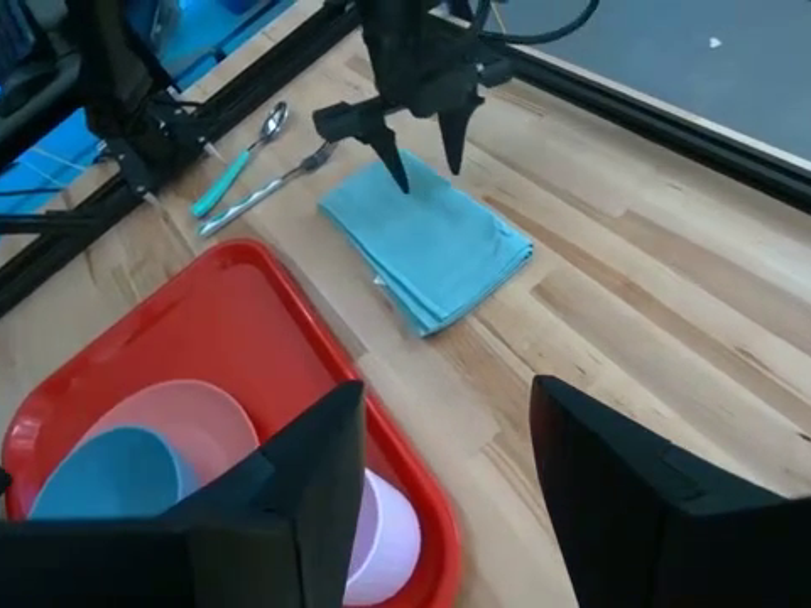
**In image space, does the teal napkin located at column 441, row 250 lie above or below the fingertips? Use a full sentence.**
In the camera image, the teal napkin located at column 441, row 250 is above the fingertips.

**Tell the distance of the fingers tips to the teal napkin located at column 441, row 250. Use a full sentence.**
Measured at the fingertips, my distance to the teal napkin located at column 441, row 250 is 405 mm.

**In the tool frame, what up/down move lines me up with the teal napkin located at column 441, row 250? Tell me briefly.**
The gripper should go 75 mm down.

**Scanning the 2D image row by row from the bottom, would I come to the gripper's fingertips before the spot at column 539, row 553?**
No.

